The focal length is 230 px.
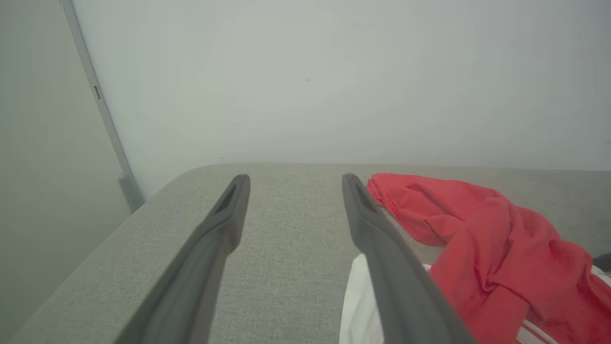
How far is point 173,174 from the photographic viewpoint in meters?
0.762

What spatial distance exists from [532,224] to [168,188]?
1.844 ft

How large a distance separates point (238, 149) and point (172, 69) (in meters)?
0.269

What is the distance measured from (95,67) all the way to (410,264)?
878 millimetres

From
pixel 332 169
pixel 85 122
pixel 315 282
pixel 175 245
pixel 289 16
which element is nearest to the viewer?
pixel 315 282

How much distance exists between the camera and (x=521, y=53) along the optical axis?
525 millimetres

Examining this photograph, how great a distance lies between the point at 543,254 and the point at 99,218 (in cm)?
94.8

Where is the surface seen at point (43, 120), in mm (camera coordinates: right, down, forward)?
(-593, -101, 501)

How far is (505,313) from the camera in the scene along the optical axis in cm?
17.2

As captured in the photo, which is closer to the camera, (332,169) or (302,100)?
(332,169)

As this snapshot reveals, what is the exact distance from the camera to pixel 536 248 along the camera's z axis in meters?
0.214

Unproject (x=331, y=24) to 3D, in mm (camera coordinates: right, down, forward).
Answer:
(61, -322, 538)

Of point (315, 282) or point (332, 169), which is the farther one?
point (332, 169)

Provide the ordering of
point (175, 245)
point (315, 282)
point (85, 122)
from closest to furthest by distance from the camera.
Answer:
point (315, 282) < point (175, 245) < point (85, 122)

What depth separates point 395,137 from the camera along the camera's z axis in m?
0.639

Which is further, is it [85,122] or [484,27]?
[85,122]

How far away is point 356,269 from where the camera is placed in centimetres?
25.7

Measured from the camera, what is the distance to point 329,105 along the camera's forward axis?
24.34 inches

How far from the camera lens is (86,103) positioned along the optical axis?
0.606 meters

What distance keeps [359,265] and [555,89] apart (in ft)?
2.285

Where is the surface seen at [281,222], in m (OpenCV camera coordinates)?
(-0.032, 0.082, 0.330)

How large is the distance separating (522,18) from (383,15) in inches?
12.24

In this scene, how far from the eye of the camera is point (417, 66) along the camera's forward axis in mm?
558
